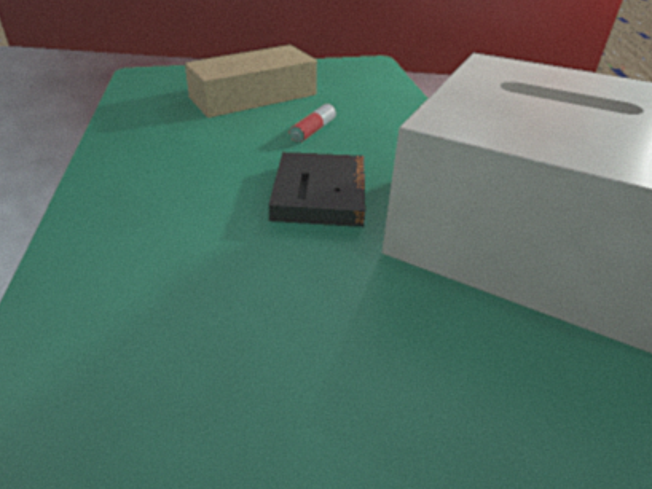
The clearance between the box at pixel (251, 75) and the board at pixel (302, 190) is 104 millimetres.
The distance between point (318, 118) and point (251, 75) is 76 millimetres.
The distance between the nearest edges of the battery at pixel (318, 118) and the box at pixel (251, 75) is 46 millimetres.
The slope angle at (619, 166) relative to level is 0°.
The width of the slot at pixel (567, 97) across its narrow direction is 17 millimetres.
